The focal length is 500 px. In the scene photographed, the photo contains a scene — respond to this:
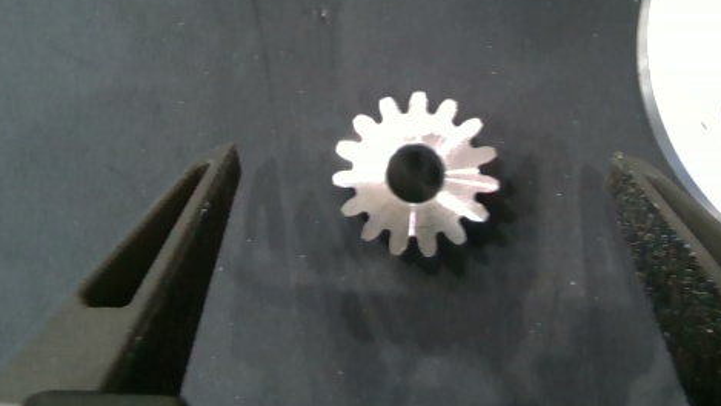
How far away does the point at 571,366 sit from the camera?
15.1 cm

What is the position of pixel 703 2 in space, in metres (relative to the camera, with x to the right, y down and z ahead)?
(0.098, -0.058, 0.135)

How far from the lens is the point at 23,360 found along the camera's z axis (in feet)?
0.23

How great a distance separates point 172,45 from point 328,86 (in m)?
0.05

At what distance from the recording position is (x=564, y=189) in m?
0.15

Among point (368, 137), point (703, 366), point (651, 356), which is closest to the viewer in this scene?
point (703, 366)

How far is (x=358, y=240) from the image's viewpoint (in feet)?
0.51

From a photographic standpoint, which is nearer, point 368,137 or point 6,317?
point 368,137

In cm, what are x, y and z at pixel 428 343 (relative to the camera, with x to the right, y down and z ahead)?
(2.1, 4.3, 15.5)

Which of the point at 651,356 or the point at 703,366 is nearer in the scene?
the point at 703,366

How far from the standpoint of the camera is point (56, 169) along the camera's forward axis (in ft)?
0.53

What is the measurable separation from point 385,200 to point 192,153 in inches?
2.65

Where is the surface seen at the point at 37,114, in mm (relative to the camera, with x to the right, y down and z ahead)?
(-103, -29, 162)

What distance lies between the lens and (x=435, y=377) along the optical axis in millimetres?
155

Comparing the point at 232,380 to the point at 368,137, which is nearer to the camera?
the point at 368,137

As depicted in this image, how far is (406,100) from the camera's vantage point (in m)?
0.15

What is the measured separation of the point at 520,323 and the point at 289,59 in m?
0.11

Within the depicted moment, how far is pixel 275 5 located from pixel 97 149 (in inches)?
2.86

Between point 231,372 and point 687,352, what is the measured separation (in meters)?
0.12

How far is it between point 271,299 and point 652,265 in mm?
106

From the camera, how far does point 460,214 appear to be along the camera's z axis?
12.7 cm

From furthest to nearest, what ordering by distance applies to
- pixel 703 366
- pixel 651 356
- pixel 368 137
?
pixel 651 356, pixel 368 137, pixel 703 366

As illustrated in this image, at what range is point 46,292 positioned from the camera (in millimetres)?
164
